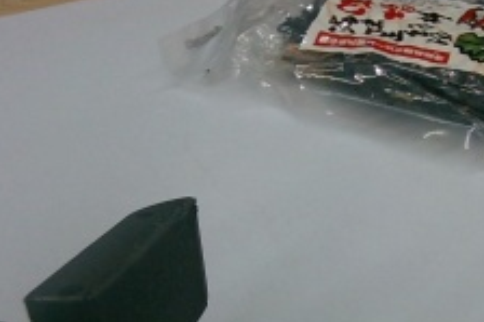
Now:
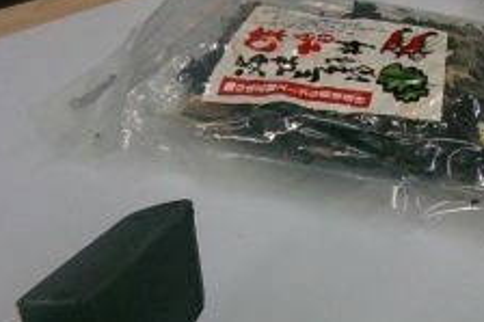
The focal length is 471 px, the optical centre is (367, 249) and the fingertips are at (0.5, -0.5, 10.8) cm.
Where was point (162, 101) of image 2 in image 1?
[266, 46]
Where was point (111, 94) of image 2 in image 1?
[217, 40]
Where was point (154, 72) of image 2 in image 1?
[260, 22]
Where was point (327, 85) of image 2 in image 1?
[410, 44]
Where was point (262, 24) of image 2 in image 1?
out of view
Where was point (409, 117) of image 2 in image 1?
[483, 74]
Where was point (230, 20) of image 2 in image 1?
out of view
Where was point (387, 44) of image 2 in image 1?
[463, 18]
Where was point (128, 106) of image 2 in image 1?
[238, 46]
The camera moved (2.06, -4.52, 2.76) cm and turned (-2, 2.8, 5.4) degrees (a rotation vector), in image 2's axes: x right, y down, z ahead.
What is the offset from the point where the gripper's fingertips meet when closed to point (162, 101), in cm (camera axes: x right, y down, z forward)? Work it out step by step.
In image 1: (266, 46)
Lens distortion: small
With the camera's turn undone = (266, 46) rotated by (2, -2.8, -5.4) degrees = (220, 35)
Parallax in y = 35 - 101 = -66 px
Pixels from centre = 35 - 249 = -214 px
Depth = (focal length * move down - pixels from centre * move ahead) / parallax = (471 * (-4.52) - (-214) * 2.76) / (-66) = (-2128.92 - (-590.64)) / (-66) = -1538.28 / (-66) = 23.3 cm
Right of the camera = (x - centre x) * depth / focal length = (162 - 367) * 23.3 / 471 = -10.1 cm
Down from the camera = (y - centre y) * depth / focal length = (101 - 249) * 23.3 / 471 = -7.3 cm
Offset = (right, down, depth) - fingertips = (-10.1, -7.3, 23.3) - (0.5, -0.5, 10.8) = (-10.6, -6.8, 12.5) cm
If I closed now, would that point be between the fingertips? no
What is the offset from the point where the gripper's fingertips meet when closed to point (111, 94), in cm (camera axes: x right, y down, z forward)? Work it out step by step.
In image 1: (217, 40)
Lens distortion: small
With the camera's turn undone = (217, 40) rotated by (2, -2.8, -5.4) degrees = (168, 33)
Parallax in y = 33 - 94 = -61 px
Pixels from centre = 33 - 249 = -216 px
Depth = (focal length * move down - pixels from centre * move ahead) / parallax = (471 * (-4.52) - (-216) * 2.76) / (-61) = (-2128.92 - (-596.16)) / (-61) = -1532.76 / (-61) = 25.1 cm
Right of the camera: about -13.8 cm
Down from the camera: about -8.4 cm
Offset = (right, down, depth) - fingertips = (-13.8, -8.4, 25.1) - (0.5, -0.5, 10.8) = (-14.3, -7.9, 14.3) cm
If I closed now, would that point be between the fingertips? no
